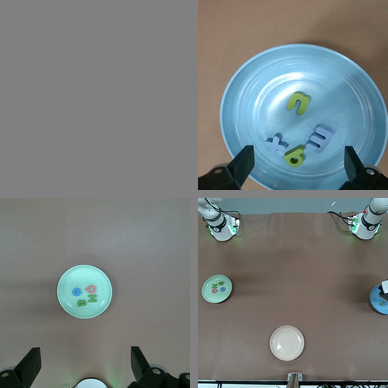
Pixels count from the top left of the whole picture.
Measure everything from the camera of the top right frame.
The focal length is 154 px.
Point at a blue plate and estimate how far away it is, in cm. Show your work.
Location: (371, 99)
Endpoints: (220, 116), (387, 116)
Size in the image = 387 - 220 = 167 px
True size ~ 19.4 cm
Depth = focal length * true size / size in the image = 154 * 19.4 / 167 = 17.9 cm
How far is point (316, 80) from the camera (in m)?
0.184
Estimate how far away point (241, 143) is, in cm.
20.9
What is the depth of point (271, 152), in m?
0.211
